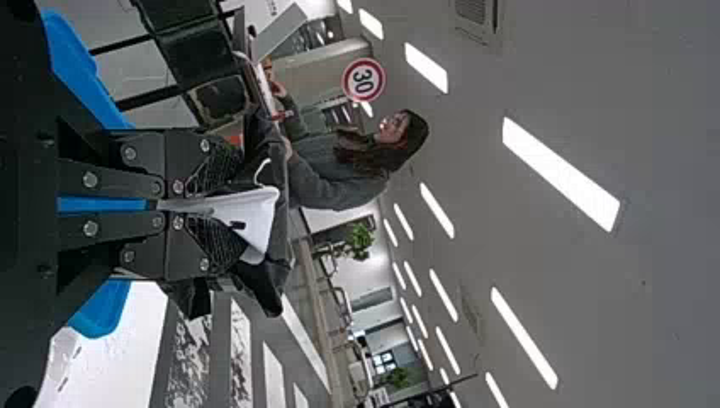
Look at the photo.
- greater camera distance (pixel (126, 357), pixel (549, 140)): Pixel (549, 140).
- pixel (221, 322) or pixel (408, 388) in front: Pixel (221, 322).
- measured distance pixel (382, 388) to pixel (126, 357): 788 centimeters.
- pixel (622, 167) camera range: 213 centimeters.
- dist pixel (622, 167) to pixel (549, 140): 63 centimeters.
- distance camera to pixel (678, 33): 164 centimeters.
